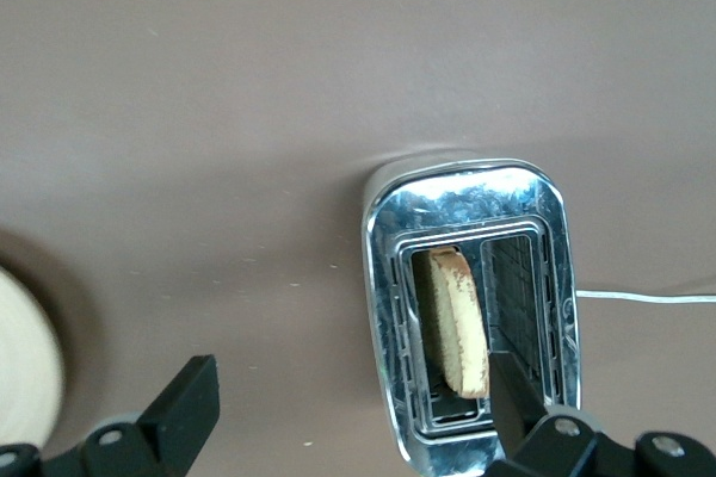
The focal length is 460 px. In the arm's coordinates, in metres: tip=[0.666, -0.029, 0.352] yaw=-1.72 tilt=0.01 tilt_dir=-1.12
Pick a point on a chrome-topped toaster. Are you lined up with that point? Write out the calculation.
Chrome-topped toaster: at (464, 199)
Where the gripper would land: (364, 250)
Offset right in the picture ≈ 0.072 m
Offset up in the picture ≈ 0.036 m
Picture right, in the arm's axes = (cos(yaw), sin(yaw)) = (cos(-1.72), sin(-1.72)) = (-0.149, -0.989)
Picture up, in the arm's axes = (-sin(yaw), cos(yaw)) = (0.989, -0.149)
Move = offset right * picture right + offset up * picture up = 0.072 * (-0.149, -0.989) + 0.036 * (0.989, -0.149) = (0.025, -0.077) m
New position = tip + move = (0.666, -0.029) + (0.025, -0.077) = (0.691, -0.106) m
Distance to move = sqrt(0.025^2 + (-0.077)^2) = 0.081 m
Lined up (within 0.02 m)? 0.081 >= 0.02, so no
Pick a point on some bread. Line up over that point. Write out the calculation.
Bread: at (457, 317)
Where the gripper would land: (364, 250)
Offset right in the picture ≈ 0.064 m
Offset up in the picture ≈ -0.045 m
Picture right, in the arm's axes = (cos(yaw), sin(yaw)) = (cos(-1.72), sin(-1.72)) = (-0.149, -0.989)
Picture up, in the arm's axes = (-sin(yaw), cos(yaw)) = (0.989, -0.149)
Move = offset right * picture right + offset up * picture up = 0.064 * (-0.149, -0.989) + (-0.045) * (0.989, -0.149) = (-0.054, -0.057) m
New position = tip + move = (0.666, -0.029) + (-0.054, -0.057) = (0.612, -0.086) m
Distance to move = sqrt((-0.054)^2 + (-0.057)^2) = 0.079 m
Lined up to begin with (within 0.02 m)? 0.079 >= 0.02, so no
